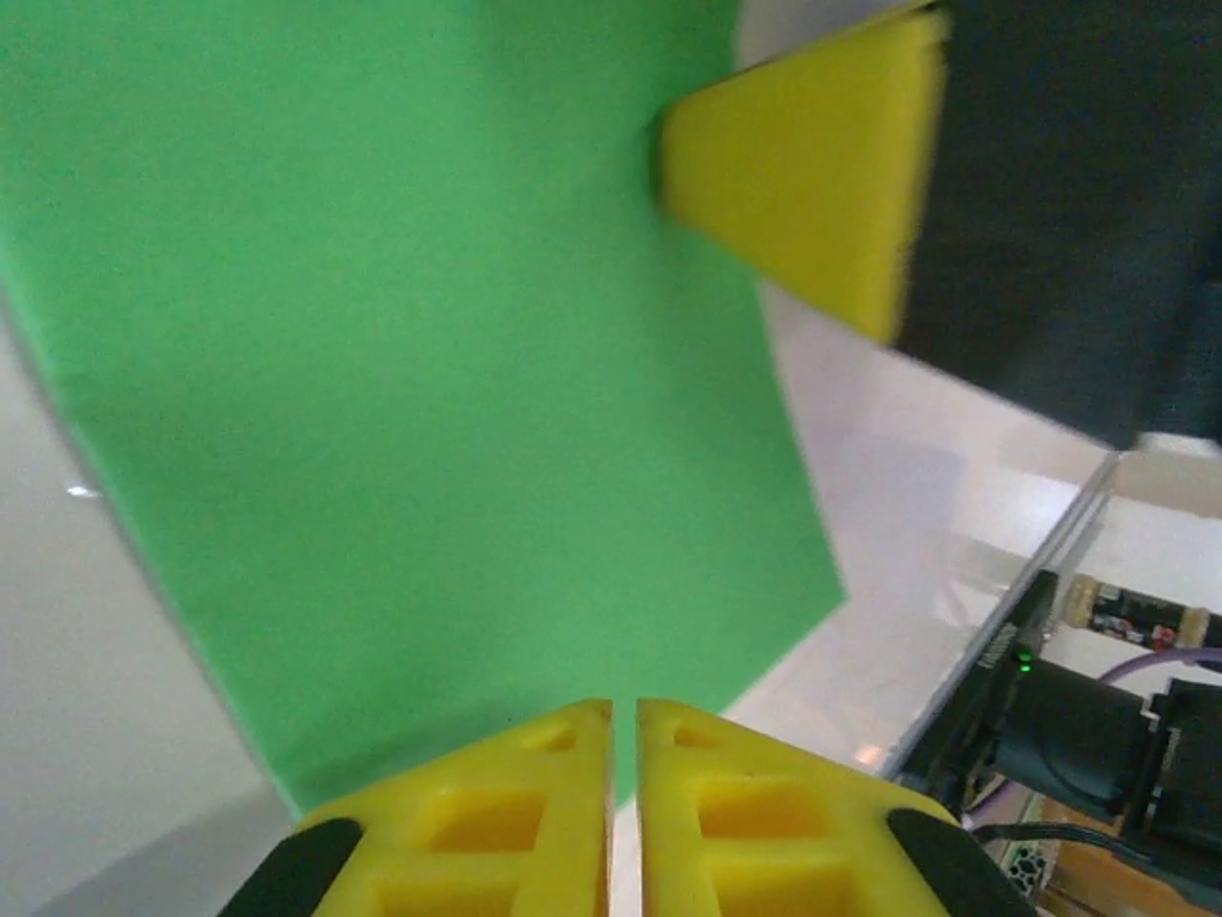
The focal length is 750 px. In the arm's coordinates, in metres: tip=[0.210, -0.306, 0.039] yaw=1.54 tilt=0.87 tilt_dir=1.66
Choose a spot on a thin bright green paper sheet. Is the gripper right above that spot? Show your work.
Thin bright green paper sheet: at (426, 415)
Going straight down, the gripper lands at: (498, 664)
Gap right in the picture: about -0.008 m
Gap up in the picture: about 0.039 m
Picture right, in the arm's axes = (cos(yaw), sin(yaw)) = (cos(1.54), sin(1.54)) = (0.031, 1.000)
Picture up, in the arm's axes = (-sin(yaw), cos(yaw)) = (-1.000, 0.031)
Move = gap right * picture right + gap up * picture up = -0.008 * (0.031, 1.000) + 0.039 * (-1.000, 0.031) = (-0.039, -0.007) m
Goal = tip + move = (0.210, -0.306) + (-0.039, -0.007) = (0.171, -0.313) m
Distance to move = sqrt((-0.039)^2 + (-0.007)^2) = 0.040 m
Lined up (within 0.02 m)? 0.040 >= 0.02, so no
